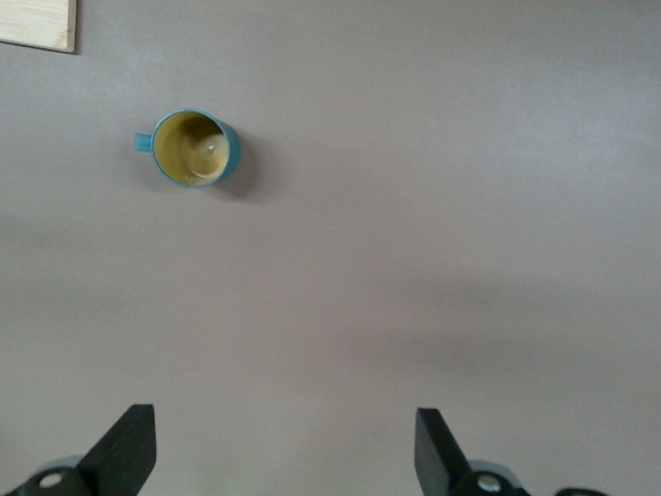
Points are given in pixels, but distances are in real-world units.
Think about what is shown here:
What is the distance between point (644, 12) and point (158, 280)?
0.69m

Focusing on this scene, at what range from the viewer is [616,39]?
0.55 m

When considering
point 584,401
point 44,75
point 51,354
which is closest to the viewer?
point 44,75

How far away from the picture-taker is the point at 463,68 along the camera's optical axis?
0.55 metres

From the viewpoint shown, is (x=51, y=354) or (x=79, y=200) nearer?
(x=79, y=200)

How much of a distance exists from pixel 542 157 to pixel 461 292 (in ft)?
0.66

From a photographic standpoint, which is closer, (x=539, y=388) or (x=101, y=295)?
(x=101, y=295)

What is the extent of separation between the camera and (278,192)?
0.57m

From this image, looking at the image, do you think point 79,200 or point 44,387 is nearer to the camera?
point 79,200

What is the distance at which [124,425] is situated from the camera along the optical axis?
129mm

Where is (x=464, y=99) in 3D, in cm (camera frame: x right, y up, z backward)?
(16.5, 18.4, -55.5)

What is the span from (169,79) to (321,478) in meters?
0.59

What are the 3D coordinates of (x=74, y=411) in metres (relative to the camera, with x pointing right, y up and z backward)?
(-0.368, -0.235, -0.619)

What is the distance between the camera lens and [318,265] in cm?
59.0

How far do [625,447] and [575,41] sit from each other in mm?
576

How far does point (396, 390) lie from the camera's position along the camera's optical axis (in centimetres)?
63.0

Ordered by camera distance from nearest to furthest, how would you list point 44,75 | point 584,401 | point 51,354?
point 44,75, point 51,354, point 584,401

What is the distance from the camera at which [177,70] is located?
536mm

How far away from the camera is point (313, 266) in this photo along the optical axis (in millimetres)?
590

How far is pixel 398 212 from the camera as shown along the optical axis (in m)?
0.58

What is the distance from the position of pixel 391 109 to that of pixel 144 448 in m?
0.50

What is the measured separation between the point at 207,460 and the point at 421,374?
1.114ft

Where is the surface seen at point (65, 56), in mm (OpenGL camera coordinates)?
(-320, 231, -527)
